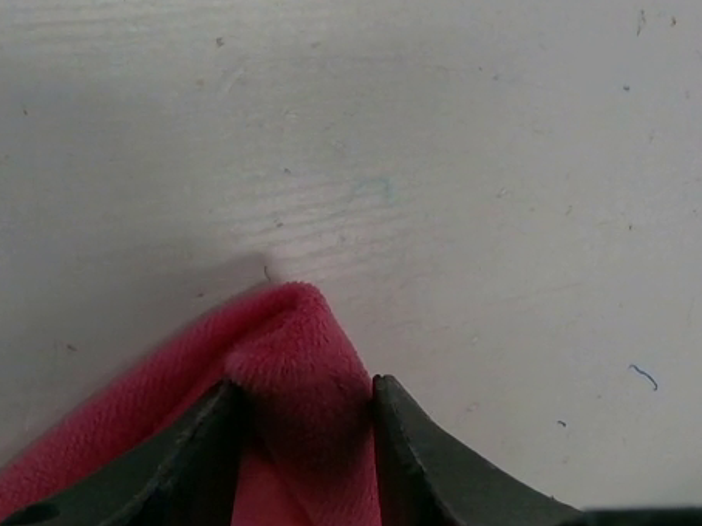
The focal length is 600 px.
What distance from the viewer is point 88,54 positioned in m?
0.13

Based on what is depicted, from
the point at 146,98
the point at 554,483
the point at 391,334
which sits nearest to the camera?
the point at 146,98

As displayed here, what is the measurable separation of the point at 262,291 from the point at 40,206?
0.06 meters

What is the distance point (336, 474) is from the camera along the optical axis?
151 millimetres

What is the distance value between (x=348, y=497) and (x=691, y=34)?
187 millimetres

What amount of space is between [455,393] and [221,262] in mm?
92

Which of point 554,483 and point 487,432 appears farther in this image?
point 554,483

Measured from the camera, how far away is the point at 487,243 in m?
0.19

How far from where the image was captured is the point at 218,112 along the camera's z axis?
0.465 ft

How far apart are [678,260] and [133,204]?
0.20 meters

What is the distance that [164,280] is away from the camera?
0.15 meters

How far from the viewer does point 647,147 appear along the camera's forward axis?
0.21 meters

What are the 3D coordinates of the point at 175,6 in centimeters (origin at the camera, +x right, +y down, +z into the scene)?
(-3.8, -5.6, 13.2)

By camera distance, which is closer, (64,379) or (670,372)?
(64,379)

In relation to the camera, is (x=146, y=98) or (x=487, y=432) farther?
(x=487, y=432)

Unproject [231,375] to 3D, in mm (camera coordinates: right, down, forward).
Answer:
(-28, 26, 139)

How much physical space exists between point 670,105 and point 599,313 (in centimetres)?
7.6

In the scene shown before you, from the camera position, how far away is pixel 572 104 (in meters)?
0.19

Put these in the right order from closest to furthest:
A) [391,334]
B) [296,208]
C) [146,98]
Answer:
[146,98] → [296,208] → [391,334]

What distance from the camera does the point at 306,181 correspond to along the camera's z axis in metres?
0.16

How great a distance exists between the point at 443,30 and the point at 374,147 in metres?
0.04

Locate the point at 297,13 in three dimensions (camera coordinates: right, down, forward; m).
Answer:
(-0.013, -0.059, 0.145)

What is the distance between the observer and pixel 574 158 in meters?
0.20
